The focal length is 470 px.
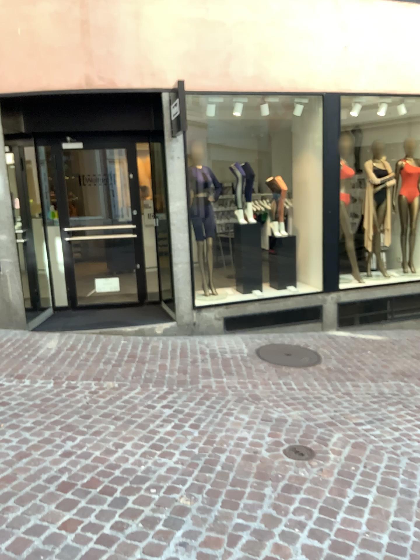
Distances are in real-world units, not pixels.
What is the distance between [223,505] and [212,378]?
6.49ft

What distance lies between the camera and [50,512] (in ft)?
7.32

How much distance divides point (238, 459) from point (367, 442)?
3.03ft

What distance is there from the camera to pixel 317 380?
14.4ft

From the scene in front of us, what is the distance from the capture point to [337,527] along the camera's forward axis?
2.20 m

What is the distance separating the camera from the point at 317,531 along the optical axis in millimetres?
2156

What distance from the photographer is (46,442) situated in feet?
9.56

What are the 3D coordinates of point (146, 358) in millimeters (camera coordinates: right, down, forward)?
(-654, 817, 4793)

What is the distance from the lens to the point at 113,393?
3.79 m

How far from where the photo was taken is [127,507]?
2.28 metres

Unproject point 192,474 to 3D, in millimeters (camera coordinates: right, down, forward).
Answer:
(-102, 1087, 2609)

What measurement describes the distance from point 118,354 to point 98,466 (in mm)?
2243

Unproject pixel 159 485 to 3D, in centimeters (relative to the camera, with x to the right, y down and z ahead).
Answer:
(-27, 109, 248)

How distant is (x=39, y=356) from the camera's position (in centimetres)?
458

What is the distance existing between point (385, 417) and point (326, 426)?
0.53 metres

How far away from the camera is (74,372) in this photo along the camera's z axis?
167 inches
